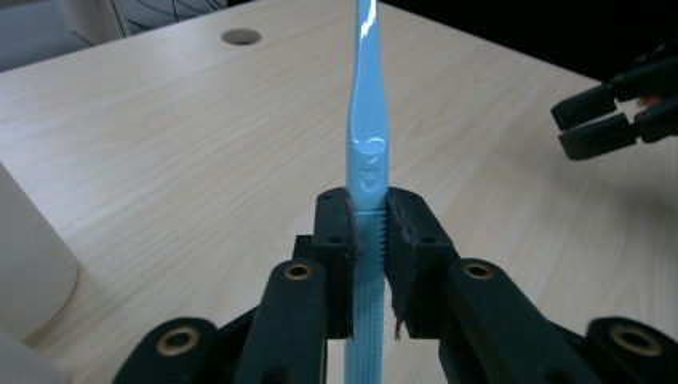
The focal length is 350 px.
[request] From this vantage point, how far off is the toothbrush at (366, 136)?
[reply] 88 millimetres
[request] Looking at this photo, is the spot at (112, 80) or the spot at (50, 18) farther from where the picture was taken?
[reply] the spot at (50, 18)
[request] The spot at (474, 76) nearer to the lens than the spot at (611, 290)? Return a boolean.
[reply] false
